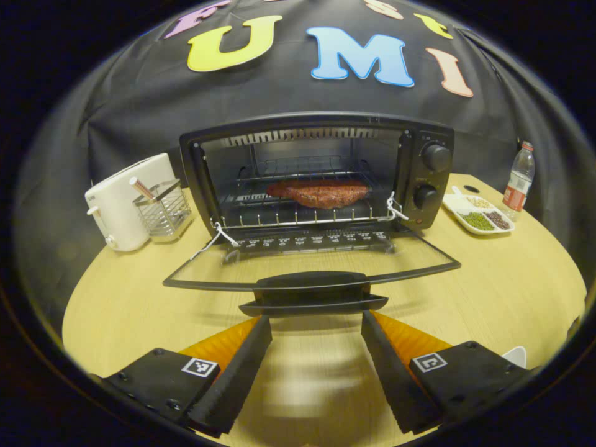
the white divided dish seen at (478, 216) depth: 0.288 meters
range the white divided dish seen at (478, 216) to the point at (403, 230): 0.217 meters
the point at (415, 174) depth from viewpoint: 0.220 meters
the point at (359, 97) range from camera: 0.478 meters
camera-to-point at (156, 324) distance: 0.184 meters
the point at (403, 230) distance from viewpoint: 0.274 meters
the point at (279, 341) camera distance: 0.168 meters
